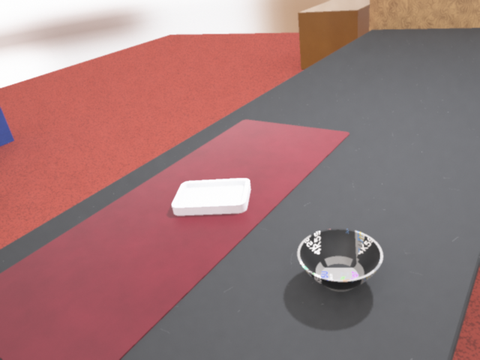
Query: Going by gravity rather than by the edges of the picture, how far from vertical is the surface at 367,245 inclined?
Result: About 28 degrees
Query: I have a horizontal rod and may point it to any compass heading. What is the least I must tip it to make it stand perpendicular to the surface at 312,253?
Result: About 34 degrees
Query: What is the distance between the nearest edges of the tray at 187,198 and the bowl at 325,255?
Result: About 142 mm
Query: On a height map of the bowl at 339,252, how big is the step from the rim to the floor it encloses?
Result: About 31 mm
